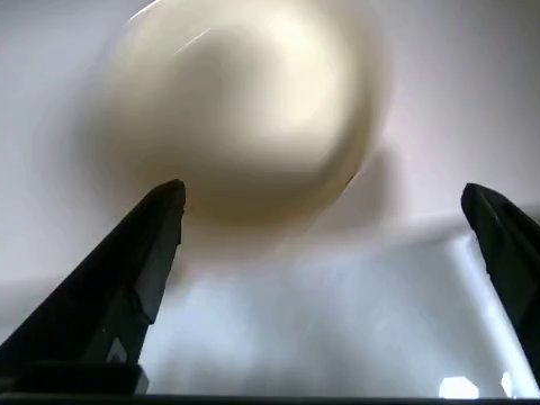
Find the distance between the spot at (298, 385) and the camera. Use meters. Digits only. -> 0.601
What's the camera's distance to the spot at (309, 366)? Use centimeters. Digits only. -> 60.0
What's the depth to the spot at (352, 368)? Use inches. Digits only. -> 23.1
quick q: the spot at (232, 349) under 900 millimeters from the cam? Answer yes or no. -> Yes.
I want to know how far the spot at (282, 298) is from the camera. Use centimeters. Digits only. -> 62.1
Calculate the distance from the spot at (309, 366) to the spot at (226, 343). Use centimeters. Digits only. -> 14.5
